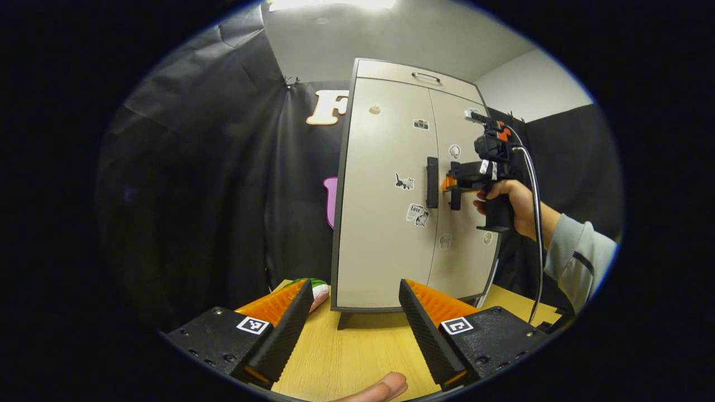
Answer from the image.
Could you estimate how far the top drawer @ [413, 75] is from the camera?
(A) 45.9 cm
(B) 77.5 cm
(A)
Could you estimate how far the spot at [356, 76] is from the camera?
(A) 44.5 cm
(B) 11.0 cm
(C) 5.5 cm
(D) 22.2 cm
(A)
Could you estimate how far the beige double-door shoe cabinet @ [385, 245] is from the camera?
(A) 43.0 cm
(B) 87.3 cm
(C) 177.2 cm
(A)
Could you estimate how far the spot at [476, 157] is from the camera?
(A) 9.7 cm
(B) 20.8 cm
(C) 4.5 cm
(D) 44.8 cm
(D)
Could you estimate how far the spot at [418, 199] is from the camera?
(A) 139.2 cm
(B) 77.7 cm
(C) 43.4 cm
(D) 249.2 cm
(C)
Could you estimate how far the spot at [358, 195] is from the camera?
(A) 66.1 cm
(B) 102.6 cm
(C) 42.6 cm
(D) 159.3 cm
(C)
